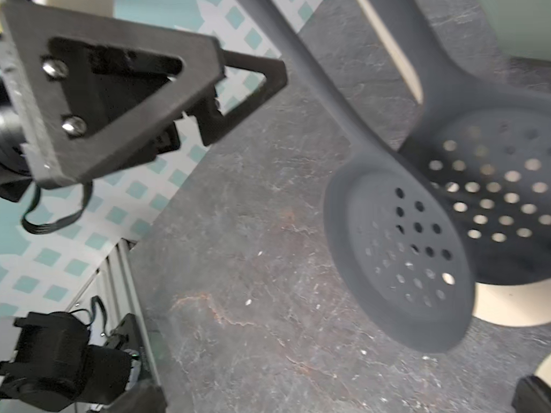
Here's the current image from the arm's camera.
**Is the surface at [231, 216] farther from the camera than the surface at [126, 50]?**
Yes.

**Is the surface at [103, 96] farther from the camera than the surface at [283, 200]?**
No.

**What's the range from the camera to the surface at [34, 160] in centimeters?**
17.0 cm.

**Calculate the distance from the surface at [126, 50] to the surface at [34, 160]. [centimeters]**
5.8 cm.

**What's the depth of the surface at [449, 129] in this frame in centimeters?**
16.3 cm.

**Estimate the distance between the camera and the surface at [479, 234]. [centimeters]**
17.3 cm.

